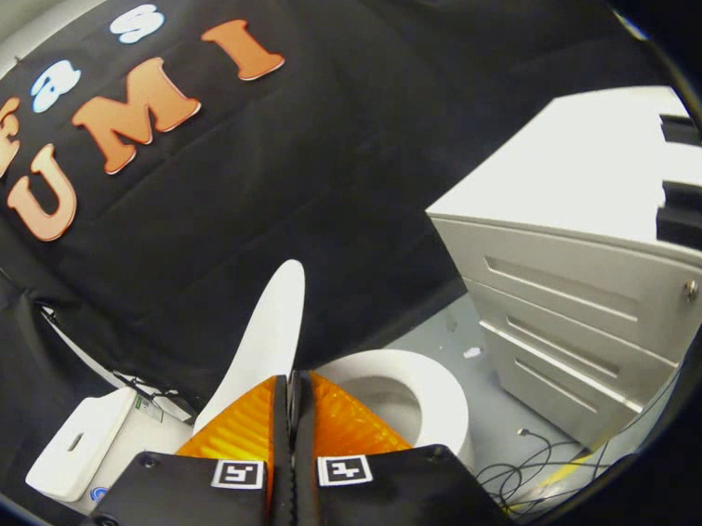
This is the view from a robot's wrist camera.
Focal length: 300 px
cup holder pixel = Not in frame
grey floor (x, y) = (431, 335)
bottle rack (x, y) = Not in the image
the point at (163, 44) camera depth (inches) = 23.7
sensor-to-draped black cloth wall at pixel (338, 186) distance (inches) = 36.8
